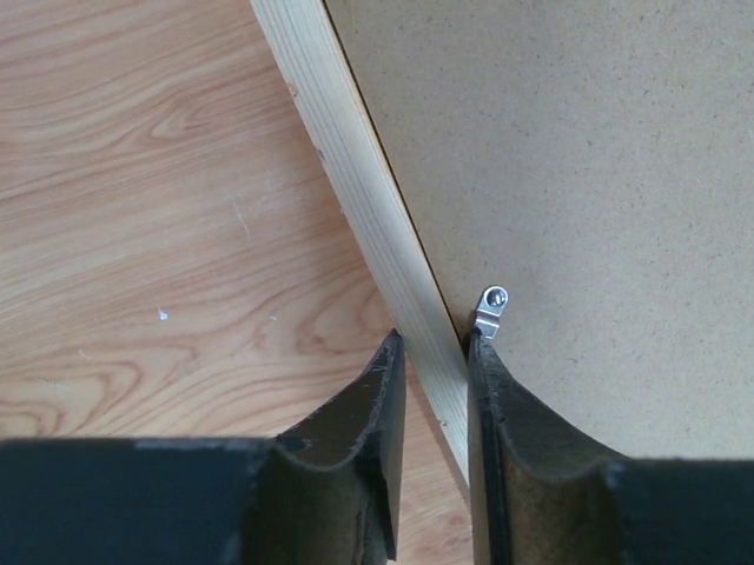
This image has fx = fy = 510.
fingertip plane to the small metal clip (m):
0.015
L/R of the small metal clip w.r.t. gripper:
right
